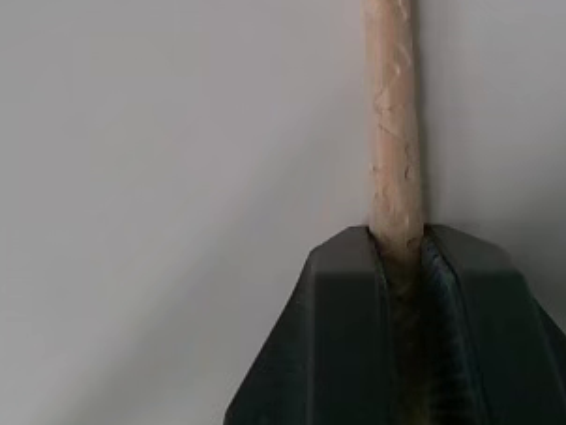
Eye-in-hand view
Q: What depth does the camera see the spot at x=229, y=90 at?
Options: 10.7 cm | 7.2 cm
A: 10.7 cm
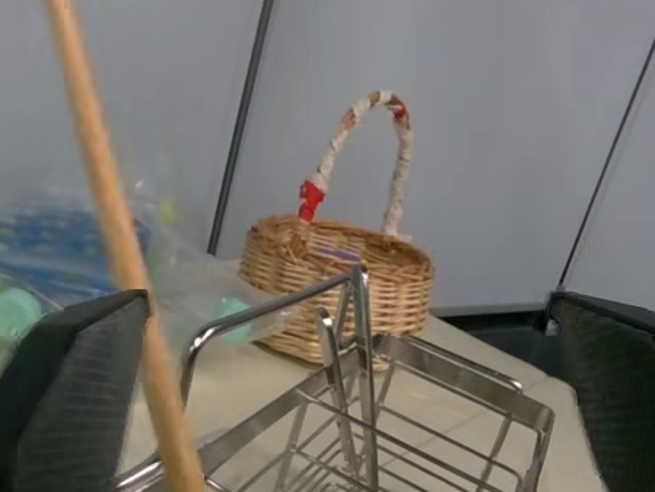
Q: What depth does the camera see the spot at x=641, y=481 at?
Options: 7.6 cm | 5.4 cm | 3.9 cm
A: 7.6 cm
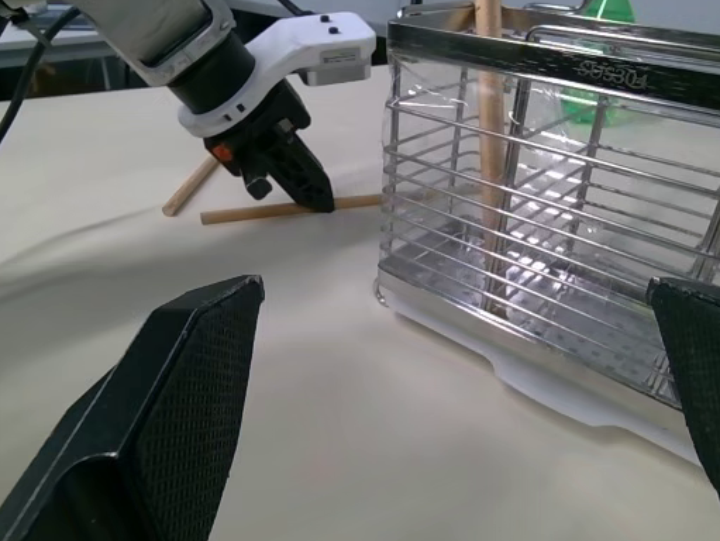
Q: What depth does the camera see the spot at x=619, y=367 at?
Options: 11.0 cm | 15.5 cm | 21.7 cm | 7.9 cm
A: 21.7 cm
